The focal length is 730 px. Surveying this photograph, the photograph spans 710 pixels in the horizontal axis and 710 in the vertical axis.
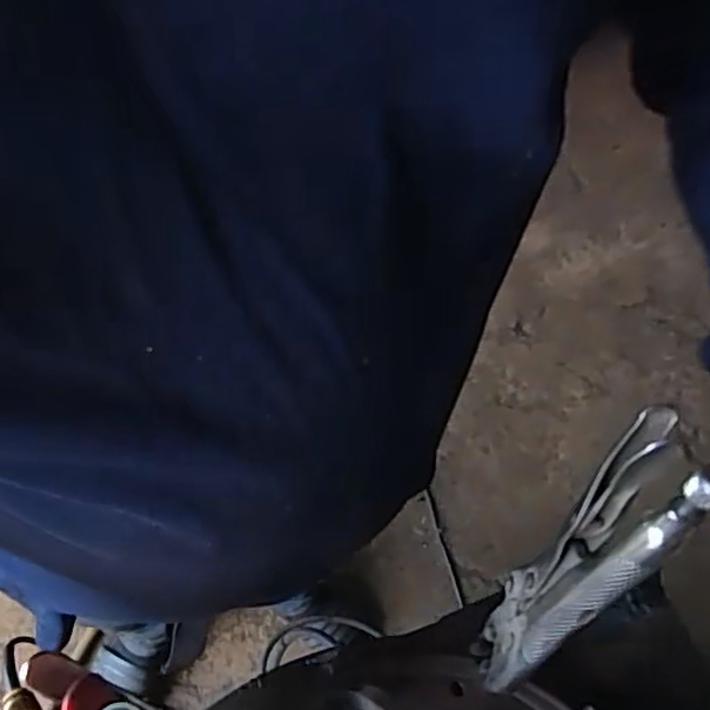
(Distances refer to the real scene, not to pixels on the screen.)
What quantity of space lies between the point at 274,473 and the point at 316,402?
29mm

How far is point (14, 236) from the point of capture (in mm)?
181

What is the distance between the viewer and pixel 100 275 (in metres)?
0.203

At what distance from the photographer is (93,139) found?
0.186 meters

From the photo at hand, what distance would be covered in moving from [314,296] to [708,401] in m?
1.411

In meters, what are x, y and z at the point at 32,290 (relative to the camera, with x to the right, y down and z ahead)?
(-0.087, -0.017, 0.190)

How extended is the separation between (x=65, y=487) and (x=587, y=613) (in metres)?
0.198

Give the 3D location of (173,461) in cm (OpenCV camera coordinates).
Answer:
(-6.0, 3.5, 23.0)

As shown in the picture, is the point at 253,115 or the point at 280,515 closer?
the point at 253,115

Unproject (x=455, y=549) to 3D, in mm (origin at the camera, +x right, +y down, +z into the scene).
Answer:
(170, 349, 1293)

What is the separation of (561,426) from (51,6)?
4.541 feet

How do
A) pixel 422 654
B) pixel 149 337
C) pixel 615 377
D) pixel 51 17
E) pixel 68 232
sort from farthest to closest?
pixel 615 377 > pixel 422 654 > pixel 149 337 > pixel 68 232 > pixel 51 17

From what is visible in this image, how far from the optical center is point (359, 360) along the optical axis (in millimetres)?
253

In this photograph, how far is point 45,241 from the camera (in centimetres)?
18.8

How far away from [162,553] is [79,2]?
0.176 meters

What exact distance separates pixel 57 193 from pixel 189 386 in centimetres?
6.8

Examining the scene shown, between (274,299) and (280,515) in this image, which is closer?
(274,299)

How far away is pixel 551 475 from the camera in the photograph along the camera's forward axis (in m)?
1.400

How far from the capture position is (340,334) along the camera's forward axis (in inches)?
9.71

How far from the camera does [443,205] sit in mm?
262

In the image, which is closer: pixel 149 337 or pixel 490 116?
pixel 149 337

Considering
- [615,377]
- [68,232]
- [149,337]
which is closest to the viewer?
[68,232]

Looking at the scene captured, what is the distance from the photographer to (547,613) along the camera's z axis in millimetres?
293
